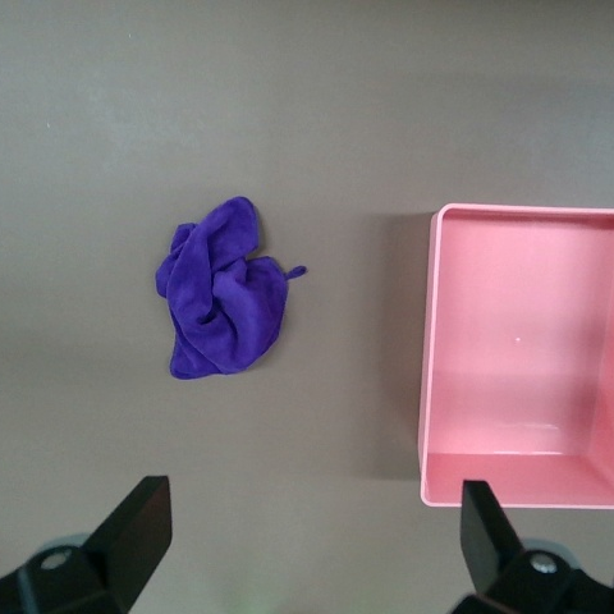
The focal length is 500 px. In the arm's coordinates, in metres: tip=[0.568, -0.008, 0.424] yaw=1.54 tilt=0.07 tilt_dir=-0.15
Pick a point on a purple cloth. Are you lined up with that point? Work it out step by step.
Purple cloth: pixel (227, 297)
Going straight down, the gripper lands at: (343, 291)
Offset right in the picture ≈ -0.128 m
Offset up in the picture ≈ 0.000 m
Picture right, in the arm's axes = (cos(yaw), sin(yaw)) = (cos(1.54), sin(1.54)) = (0.031, 1.000)
Picture up, in the arm's axes = (-sin(yaw), cos(yaw)) = (-1.000, 0.031)
Move = offset right × picture right + offset up × picture up = -0.128 × (0.031, 1.000) + 0.000 × (-1.000, 0.031) = (-0.004, -0.128) m
New position = tip + move = (0.568, -0.008) + (-0.004, -0.128) = (0.564, -0.136) m
Length of the move = √((-0.004)² + (-0.128)²) = 0.128 m
Lined up (within 0.02 m)? 0.128 ≥ 0.02, so no
